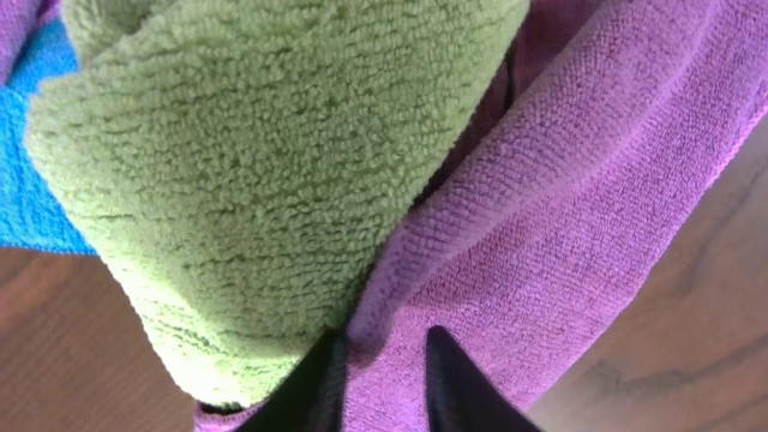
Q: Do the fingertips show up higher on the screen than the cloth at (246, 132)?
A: No.
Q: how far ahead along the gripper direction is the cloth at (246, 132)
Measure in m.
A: 0.008m.
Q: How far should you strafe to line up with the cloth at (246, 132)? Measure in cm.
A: Left 2.7cm.
